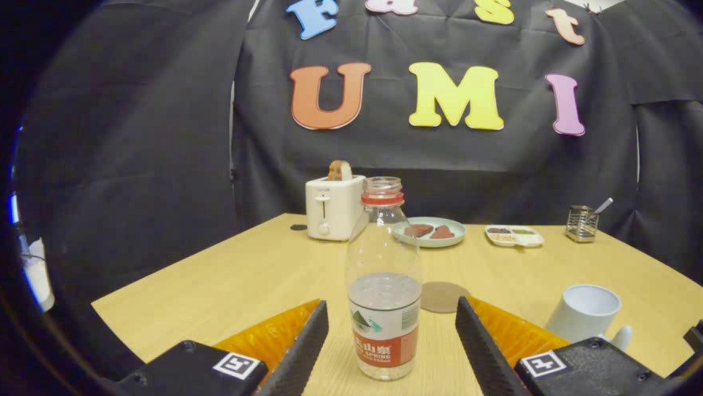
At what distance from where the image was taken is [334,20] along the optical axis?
2.908 feet

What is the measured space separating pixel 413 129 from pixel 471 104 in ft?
0.81

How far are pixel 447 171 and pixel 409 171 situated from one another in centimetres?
13.0

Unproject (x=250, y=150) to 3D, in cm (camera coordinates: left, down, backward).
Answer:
(41.0, -21.8, -97.5)

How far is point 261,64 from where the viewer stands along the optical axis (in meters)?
0.92

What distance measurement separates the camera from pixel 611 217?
0.69 m

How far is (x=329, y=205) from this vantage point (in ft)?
2.04

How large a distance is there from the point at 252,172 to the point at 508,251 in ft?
3.04

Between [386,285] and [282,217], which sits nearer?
[386,285]

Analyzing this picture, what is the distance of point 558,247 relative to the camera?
49.1cm

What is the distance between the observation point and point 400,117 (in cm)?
85.1

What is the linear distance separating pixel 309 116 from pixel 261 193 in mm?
382

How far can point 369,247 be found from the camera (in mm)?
179

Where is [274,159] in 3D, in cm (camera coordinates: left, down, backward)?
(29.2, -16.7, -94.5)

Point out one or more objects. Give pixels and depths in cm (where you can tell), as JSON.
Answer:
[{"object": "round brown coaster", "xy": [443, 297], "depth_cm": 35.7}, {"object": "clear plastic bottle", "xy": [385, 283]}, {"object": "wooden table", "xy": [255, 283], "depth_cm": 41.0}, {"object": "metal holder", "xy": [581, 223], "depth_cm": 51.1}, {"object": "white cup", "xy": [582, 313], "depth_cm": 13.6}, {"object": "white toaster", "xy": [332, 206], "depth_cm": 62.0}]

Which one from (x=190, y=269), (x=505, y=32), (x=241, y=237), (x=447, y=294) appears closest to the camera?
(x=447, y=294)

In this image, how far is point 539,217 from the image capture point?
0.79 metres

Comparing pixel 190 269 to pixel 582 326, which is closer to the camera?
pixel 582 326
